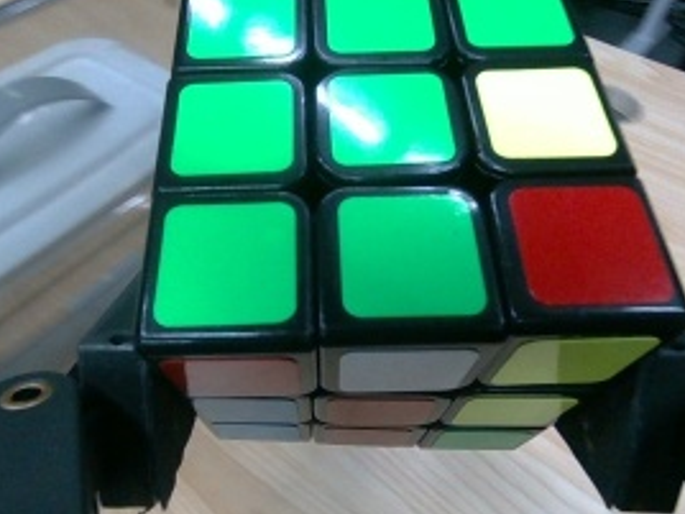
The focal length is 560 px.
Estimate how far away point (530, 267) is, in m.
0.05
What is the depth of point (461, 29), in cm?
6.7
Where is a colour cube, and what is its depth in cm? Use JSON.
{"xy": [412, 282], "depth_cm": 5.4}
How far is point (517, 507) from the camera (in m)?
0.23
